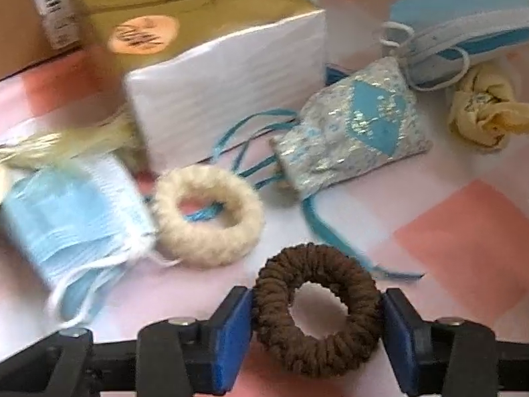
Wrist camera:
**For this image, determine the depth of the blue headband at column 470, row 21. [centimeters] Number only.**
22.1

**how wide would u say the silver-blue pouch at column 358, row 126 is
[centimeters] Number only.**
4.2

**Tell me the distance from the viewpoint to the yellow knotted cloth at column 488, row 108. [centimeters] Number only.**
22.5

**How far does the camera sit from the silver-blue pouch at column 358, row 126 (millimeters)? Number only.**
212

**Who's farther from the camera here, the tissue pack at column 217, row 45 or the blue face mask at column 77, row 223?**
tissue pack

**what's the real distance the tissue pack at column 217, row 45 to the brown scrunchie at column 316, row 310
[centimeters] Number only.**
11.0

